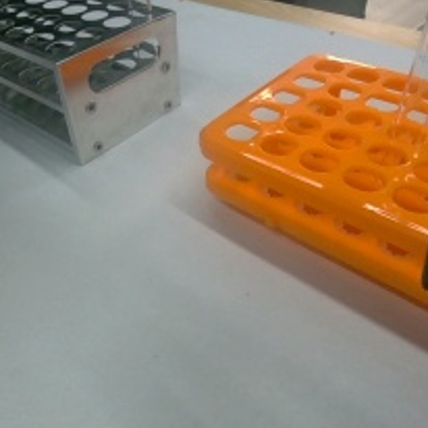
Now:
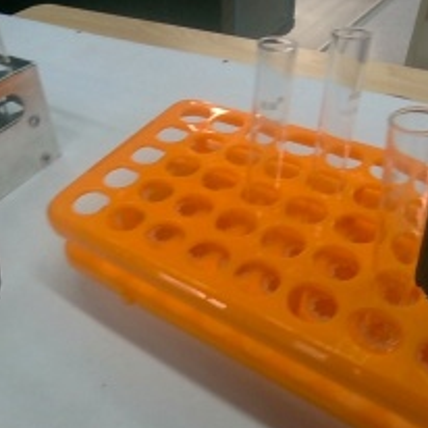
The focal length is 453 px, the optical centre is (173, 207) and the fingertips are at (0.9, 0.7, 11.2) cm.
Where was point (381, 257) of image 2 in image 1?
out of view
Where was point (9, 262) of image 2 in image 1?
[143, 191]
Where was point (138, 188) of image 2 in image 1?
[284, 122]
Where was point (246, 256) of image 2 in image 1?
[399, 182]
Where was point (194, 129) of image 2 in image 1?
[330, 79]
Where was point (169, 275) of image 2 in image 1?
[326, 193]
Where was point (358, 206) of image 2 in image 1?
out of view
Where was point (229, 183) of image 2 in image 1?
[373, 123]
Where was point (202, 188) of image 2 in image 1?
[347, 125]
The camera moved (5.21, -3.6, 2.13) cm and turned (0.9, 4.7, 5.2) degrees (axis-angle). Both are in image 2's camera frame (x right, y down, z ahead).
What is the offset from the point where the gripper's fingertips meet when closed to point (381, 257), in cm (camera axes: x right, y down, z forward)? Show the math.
Same point in image 1: out of view, so can't triangulate
Estimated depth ≈ 17.3 cm
Right of the camera = (x − centre x) × depth ÷ focal length = (381 − 173) × 17.3 ÷ 453 = 7.9 cm
Down from the camera = (y − centre y) × depth ÷ focal length = (257 − 207) × 17.3 ÷ 453 = 1.9 cm
From the fingertips = (right, down, depth) − fingertips = (7.9, 1.9, 17.3) − (0.9, 0.7, 11.2) = (7.0, 1.2, 6.1) cm
Would the fingertips close on that exact spot? no
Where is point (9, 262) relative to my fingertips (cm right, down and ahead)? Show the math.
Same point in image 1: (143, 191)
Lens distortion: small
Without the rotation = (143, 191) rotated by (-0.9, -4.7, -5.2) degrees = (104, 203)
Parallax in x = 104 − 9 = 95 px
Pixels from centre = 104 − 173 = -69 px
Depth = (focal length × move right − pixels from centre × move ahead) ÷ parallax = (453 × 5.21 − (-69) × 2.13) ÷ 95 = (2360.13 − (-146.97)) ÷ 95 = 2507.1 ÷ 95 = 26.4 cm
Right of the camera = (x − centre x) × depth ÷ focal length = (9 − 173) × 26.4 ÷ 453 = -9.6 cm
Down from the camera = (y − centre y) × depth ÷ focal length = (262 − 207) × 26.4 ÷ 453 = 3.2 cm
From the fingertips = (right, down, depth) − fingertips = (-9.6, 3.2, 26.4) − (0.9, 0.7, 11.2) = (-10.5, 2.5, 15.2) cm
Would the fingertips close on that exact spot? no
